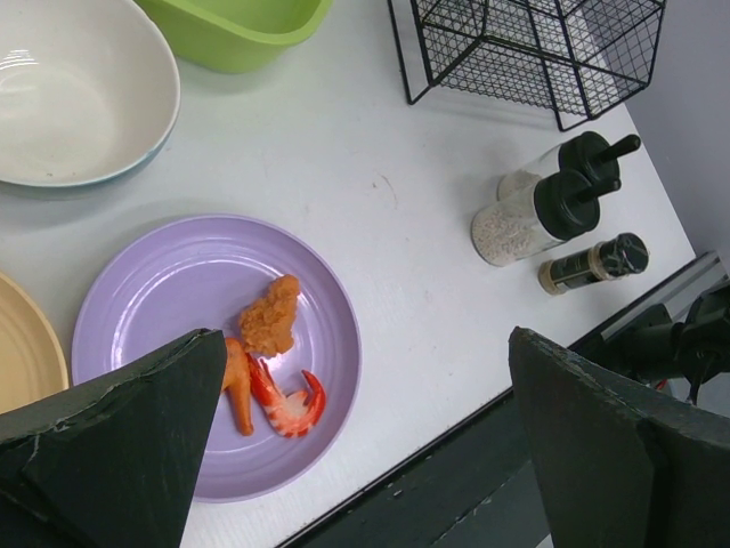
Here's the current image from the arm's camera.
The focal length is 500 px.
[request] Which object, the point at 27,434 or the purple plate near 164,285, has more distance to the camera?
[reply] It would be the purple plate near 164,285.
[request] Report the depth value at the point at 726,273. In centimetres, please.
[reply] The camera is 73.9 cm from the point at 726,273.
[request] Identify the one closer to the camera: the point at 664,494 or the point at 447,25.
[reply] The point at 664,494, by the look of it.
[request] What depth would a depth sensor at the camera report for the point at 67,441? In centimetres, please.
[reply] About 7.4 cm.
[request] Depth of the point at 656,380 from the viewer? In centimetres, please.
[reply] 55.3 cm, roughly.
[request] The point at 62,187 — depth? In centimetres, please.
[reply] The point at 62,187 sits about 27.8 cm away.
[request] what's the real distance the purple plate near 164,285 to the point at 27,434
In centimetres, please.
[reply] That's roughly 29.4 cm.
